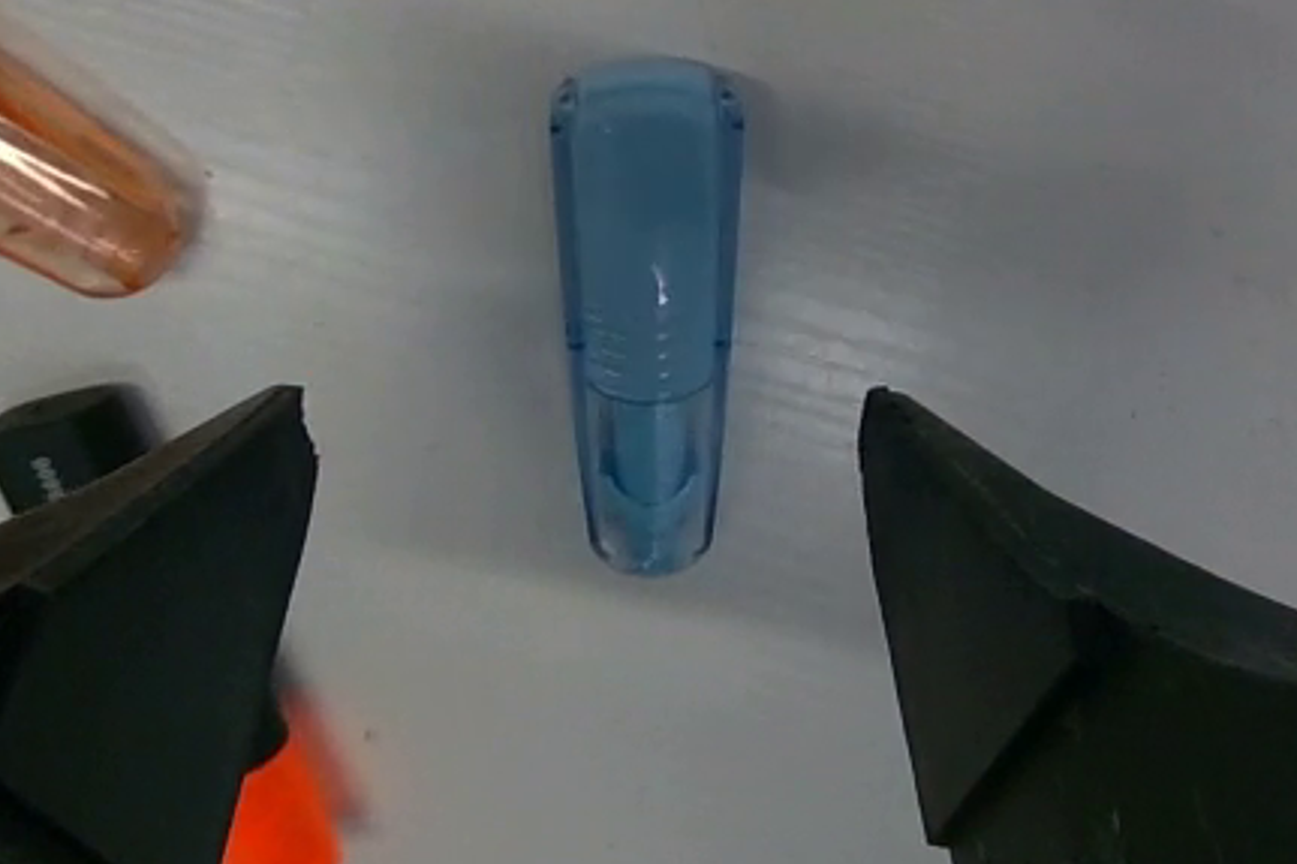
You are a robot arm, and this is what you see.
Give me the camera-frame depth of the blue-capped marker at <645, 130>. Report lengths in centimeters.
The distance from the camera to the blue-capped marker at <645, 130> is 15.9 cm.
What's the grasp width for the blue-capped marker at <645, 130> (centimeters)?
The width of the blue-capped marker at <645, 130> is 2.5 cm.
